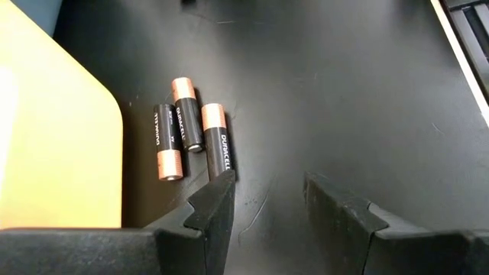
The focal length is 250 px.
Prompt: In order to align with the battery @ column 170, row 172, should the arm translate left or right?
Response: For the battery @ column 170, row 172, it's left.

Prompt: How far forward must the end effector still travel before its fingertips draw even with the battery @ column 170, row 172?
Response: Close to 0.036 m.

